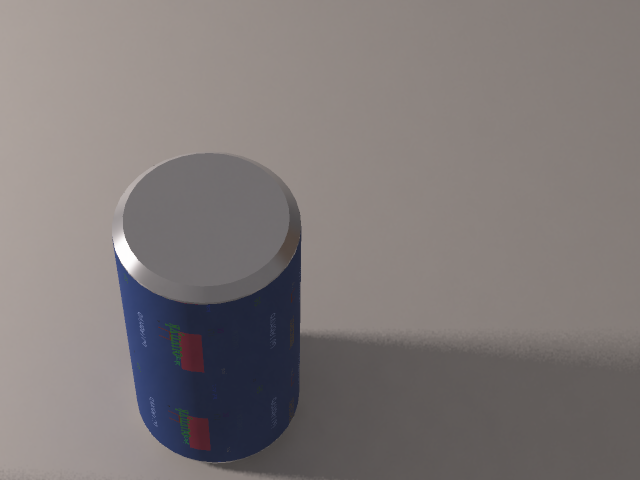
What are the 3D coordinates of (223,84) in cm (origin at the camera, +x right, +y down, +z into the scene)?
(-4.6, -7.4, 74.2)

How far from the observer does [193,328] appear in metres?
0.540

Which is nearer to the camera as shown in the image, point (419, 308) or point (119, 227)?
point (119, 227)

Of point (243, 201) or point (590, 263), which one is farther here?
point (590, 263)

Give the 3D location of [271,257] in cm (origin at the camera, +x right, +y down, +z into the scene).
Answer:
(-1.7, 0.6, 53.3)

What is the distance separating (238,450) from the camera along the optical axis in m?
0.613

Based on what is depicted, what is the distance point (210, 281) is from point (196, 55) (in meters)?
0.249

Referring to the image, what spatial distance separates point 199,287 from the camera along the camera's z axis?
526mm

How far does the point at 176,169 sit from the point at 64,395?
134 mm

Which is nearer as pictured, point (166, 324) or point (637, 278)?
point (166, 324)

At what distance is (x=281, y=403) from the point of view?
60.6 centimetres

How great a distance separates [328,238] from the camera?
2.262 feet

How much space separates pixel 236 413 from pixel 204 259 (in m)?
0.082

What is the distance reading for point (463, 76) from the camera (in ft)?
2.453

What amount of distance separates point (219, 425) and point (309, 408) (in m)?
0.056

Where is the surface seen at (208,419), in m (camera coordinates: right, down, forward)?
(-0.042, 0.068, 0.590)

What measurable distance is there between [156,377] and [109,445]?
6.3cm

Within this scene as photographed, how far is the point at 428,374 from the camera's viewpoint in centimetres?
64.9

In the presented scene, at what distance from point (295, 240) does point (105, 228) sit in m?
0.173

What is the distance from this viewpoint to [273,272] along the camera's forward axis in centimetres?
53.3

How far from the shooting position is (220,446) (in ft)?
1.993
